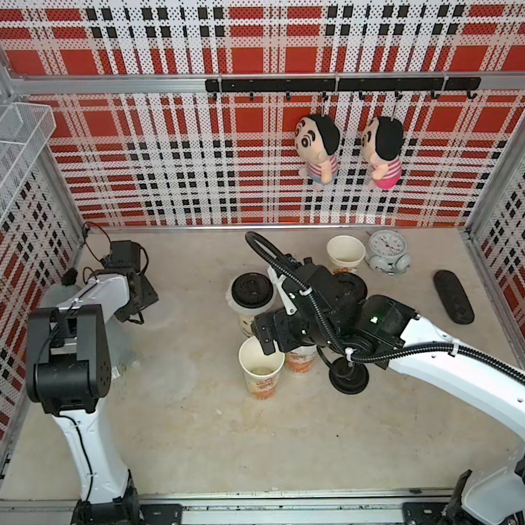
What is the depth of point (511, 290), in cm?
110.8
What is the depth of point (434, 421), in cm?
87.5
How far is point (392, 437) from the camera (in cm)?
85.3
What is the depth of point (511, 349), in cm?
99.4
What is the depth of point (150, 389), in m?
0.92
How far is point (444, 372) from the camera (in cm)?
46.9
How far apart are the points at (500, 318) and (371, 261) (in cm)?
35.6
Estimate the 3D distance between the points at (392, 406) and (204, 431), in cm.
40.8
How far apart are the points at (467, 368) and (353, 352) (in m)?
0.13
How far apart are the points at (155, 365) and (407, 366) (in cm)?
64.4
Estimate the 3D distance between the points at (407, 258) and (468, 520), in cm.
62.8
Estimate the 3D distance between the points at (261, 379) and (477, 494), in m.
0.38
